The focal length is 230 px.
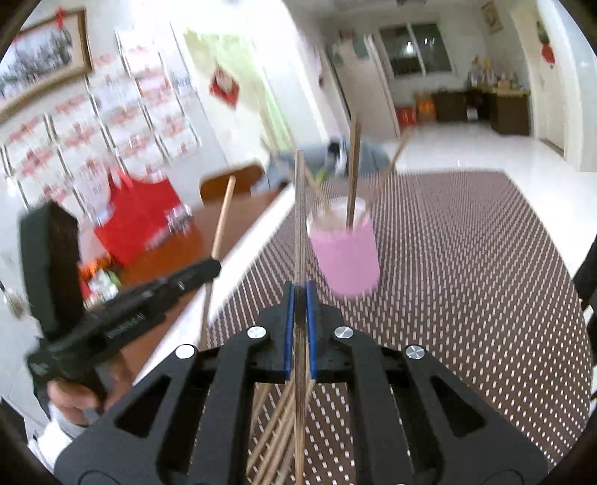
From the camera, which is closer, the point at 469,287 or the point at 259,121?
the point at 469,287

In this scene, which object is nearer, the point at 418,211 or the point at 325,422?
the point at 325,422

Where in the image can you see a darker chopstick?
(300, 208)

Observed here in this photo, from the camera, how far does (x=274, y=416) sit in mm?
183

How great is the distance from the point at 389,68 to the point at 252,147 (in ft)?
10.968

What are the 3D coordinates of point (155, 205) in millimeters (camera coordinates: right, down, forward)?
(-590, -102, 823)

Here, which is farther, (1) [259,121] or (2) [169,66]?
(1) [259,121]

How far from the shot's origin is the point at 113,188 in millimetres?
793

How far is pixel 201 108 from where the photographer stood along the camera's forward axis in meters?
1.253

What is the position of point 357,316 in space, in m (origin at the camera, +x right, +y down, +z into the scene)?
(0.075, 0.107, 0.268)

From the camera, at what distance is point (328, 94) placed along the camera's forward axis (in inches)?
92.67

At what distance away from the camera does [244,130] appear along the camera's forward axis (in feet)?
5.858

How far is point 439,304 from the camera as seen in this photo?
0.761ft

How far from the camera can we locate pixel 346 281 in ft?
0.922

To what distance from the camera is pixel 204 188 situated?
42.52 inches

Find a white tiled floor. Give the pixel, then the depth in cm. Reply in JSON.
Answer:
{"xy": [467, 148], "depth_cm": 211.0}

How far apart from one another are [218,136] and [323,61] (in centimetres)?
202.8

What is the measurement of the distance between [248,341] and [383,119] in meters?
3.597

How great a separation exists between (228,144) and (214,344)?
61.88 inches
